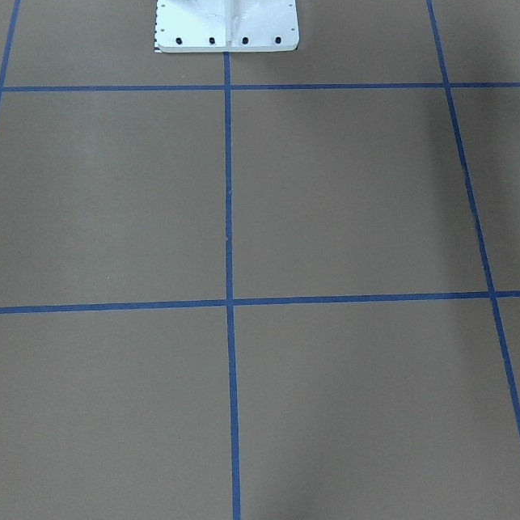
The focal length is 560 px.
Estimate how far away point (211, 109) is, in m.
0.973
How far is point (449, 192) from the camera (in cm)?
92.9
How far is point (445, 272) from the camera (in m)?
0.872
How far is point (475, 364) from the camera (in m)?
0.815
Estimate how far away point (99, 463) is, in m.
0.736
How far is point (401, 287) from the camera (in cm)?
85.5
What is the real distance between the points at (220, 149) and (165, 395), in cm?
40.6
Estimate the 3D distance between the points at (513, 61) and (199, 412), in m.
0.851
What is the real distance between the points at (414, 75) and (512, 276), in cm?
40.4
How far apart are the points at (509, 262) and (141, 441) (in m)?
0.614
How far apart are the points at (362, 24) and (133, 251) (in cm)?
62.1
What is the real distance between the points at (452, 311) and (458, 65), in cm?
48.2
